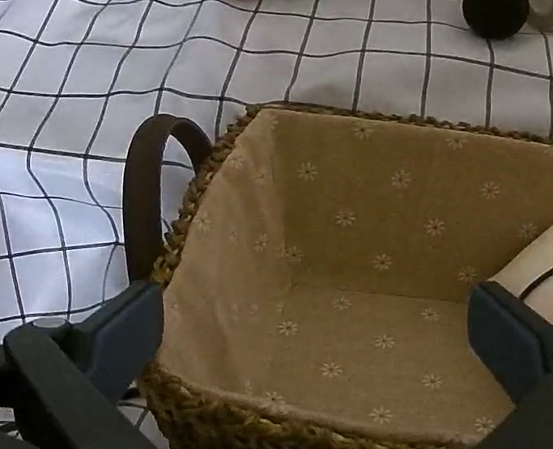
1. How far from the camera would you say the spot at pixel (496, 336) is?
Roughly 12.1 centimeters.
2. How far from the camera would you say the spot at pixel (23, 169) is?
Roughly 30.7 centimeters.
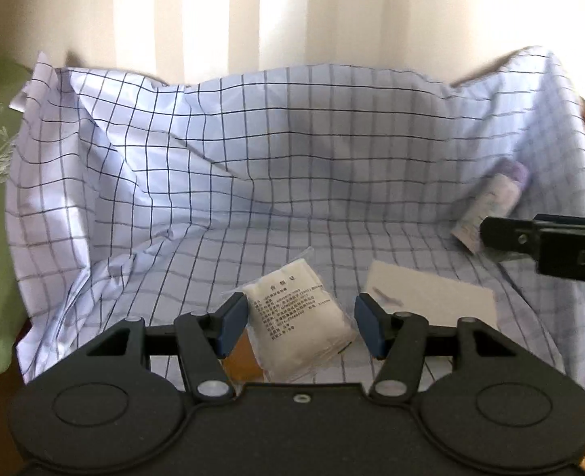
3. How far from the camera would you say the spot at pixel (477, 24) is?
Roughly 38.3 centimeters.
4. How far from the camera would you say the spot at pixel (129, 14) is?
Roughly 34.6 centimeters.
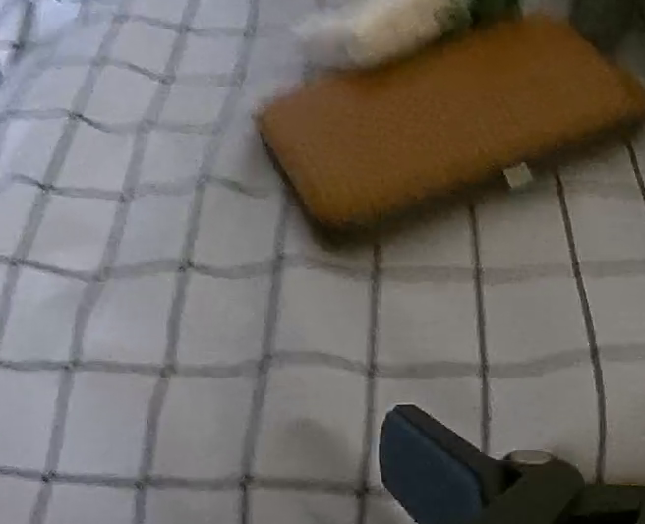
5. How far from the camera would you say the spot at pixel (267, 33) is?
Roughly 35.2 centimeters.
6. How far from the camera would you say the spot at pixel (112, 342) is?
Roughly 23.9 centimeters.
